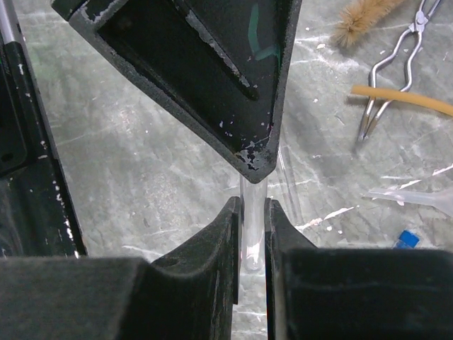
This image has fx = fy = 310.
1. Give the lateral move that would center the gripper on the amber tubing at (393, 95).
I'd say 106 mm right.
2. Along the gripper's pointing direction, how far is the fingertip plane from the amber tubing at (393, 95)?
Approx. 122 mm.
